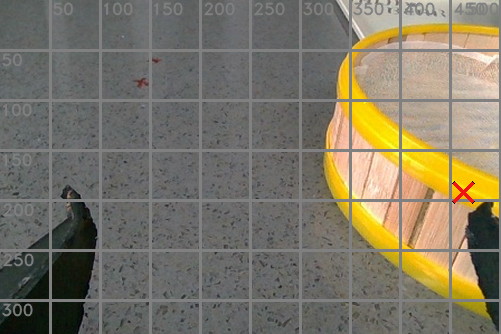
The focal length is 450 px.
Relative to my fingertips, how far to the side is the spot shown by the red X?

right 8.4cm

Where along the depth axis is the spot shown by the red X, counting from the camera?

about 18.5cm

